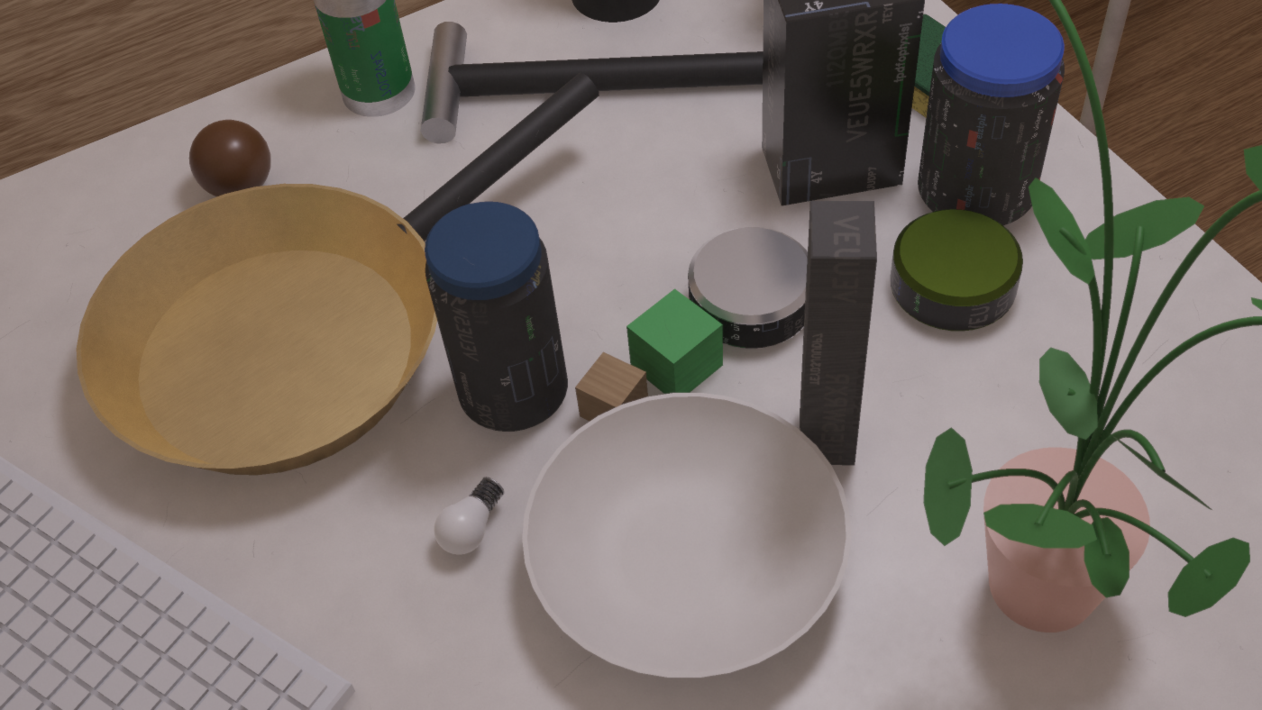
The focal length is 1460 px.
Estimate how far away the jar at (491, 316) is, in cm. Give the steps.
Physical size ≈ 7.0 cm
Opposite edges: (439, 326), (555, 306)
Size in the image = √((555 − 439)² + (326 − 306)²) = 118 px
Depth = focal length × physical size / size in the image = 1460 × 7.0 / 118 = 86.6 cm
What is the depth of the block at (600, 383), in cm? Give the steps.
Physical size ≈ 4.3 cm
Opposite edges: (576, 394), (639, 368)
Size in the image = √((639 − 576)² + (394 − 368)²) = 68 px
Depth = focal length × physical size / size in the image = 1460 × 4.3 / 68 = 92.3 cm
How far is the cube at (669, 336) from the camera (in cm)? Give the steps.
Physical size ≈ 5.9 cm
Opposite edges: (647, 310), (704, 379)
Size in the image = √((704 − 647)² + (379 − 310)²) = 89 px
Depth = focal length × physical size / size in the image = 1460 × 5.9 / 89 = 96.8 cm
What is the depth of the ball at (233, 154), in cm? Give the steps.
Physical size ≈ 5.7 cm
Opposite edges: (189, 165), (267, 146)
Size in the image = √((267 − 189)² + (165 − 146)²) = 80 px
Depth = focal length × physical size / size in the image = 1460 × 5.7 / 80 = 104.0 cm
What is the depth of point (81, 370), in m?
0.941
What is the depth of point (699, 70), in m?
1.112
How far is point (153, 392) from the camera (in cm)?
97.9
